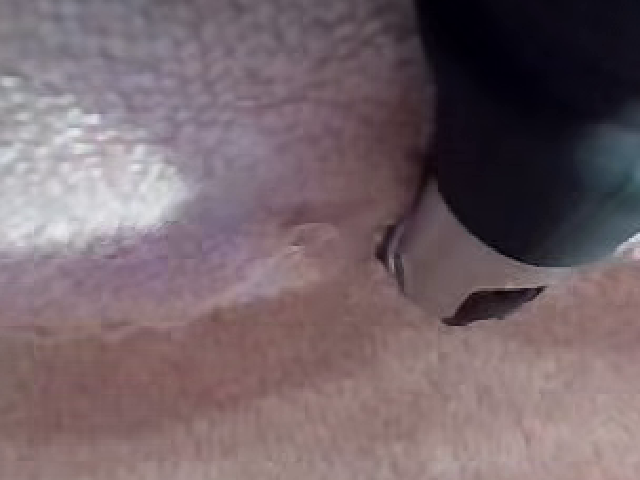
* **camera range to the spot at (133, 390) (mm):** 121
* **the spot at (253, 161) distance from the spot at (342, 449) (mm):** 51
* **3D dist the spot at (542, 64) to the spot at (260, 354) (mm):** 73
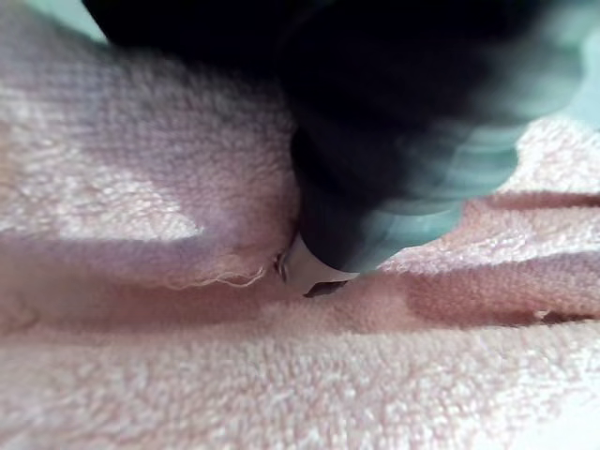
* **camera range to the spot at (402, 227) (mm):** 72
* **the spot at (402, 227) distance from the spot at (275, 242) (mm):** 44
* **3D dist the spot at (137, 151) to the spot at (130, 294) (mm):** 67
